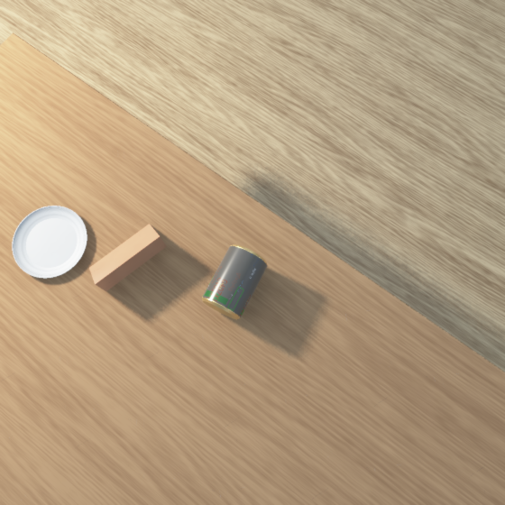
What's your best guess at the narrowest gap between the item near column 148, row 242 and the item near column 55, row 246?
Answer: About 2.2 centimetres.
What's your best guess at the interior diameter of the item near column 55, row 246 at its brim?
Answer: About 13.7 centimetres.
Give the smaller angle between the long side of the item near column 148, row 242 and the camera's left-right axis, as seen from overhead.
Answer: About 38 deg.
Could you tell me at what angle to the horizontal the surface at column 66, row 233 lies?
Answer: About 0 deg.
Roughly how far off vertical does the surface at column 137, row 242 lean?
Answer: About 44 deg.
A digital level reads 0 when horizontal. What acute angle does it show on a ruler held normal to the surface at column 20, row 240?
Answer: About 68 deg.
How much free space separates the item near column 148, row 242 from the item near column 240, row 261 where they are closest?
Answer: About 11.3 centimetres.
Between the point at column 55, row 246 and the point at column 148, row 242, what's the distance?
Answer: About 19.3 centimetres.
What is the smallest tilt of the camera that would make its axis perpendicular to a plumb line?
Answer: About 74 deg.
